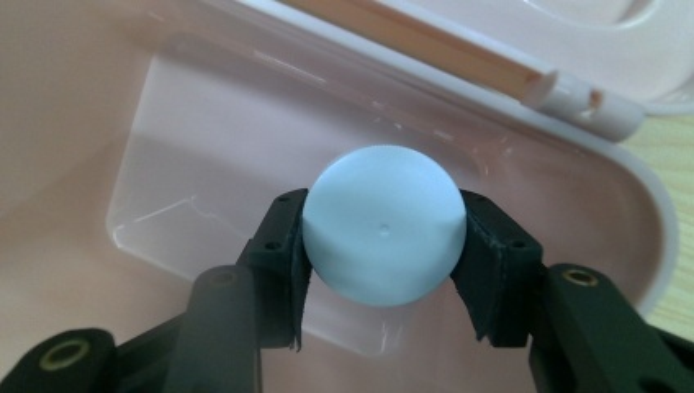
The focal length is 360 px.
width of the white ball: 4.0 centimeters
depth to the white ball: 8.7 centimeters
